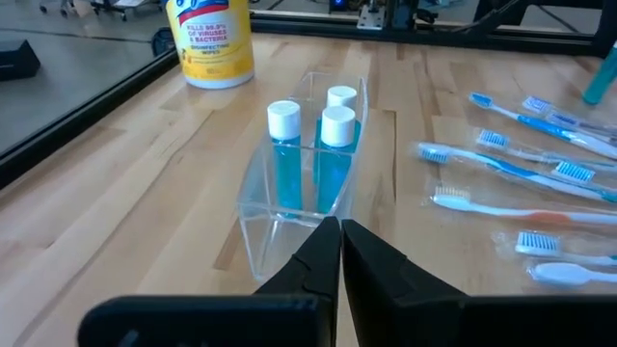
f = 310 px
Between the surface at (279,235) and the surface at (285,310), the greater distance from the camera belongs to the surface at (279,235).
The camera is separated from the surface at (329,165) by 22 centimeters.
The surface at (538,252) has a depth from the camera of 23 centimeters.
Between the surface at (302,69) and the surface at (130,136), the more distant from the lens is the surface at (302,69).
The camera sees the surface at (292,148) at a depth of 22 centimeters.
